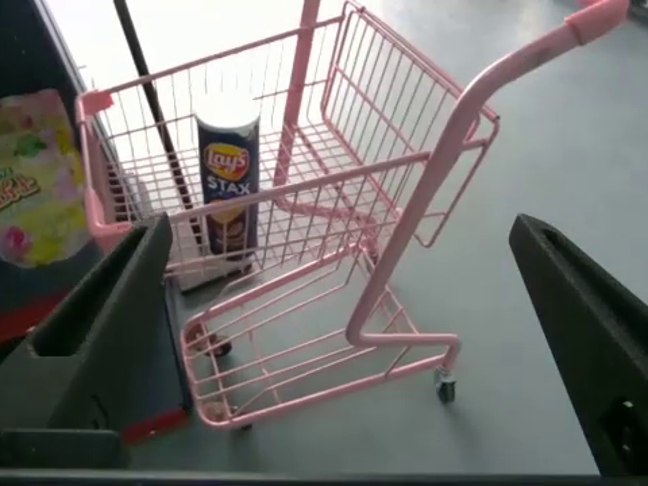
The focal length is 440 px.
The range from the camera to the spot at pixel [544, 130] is 1.842 metres.
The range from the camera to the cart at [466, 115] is 0.447 metres.
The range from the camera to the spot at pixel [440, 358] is 1.038 metres.
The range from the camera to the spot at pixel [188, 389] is 0.971 metres.
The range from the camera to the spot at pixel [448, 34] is 2.458 metres.
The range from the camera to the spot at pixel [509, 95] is 1.993 metres.
